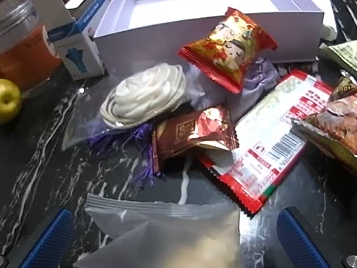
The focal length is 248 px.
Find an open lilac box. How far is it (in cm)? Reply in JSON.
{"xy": [153, 39], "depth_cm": 21.0}
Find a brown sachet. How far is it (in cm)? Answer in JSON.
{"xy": [194, 137], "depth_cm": 16.5}
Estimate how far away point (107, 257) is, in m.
0.108
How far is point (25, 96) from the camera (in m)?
0.263
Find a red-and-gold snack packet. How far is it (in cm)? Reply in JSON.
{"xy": [229, 48], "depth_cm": 16.0}
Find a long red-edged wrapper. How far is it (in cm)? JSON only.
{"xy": [269, 142], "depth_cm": 16.6}
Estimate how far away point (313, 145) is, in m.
0.167
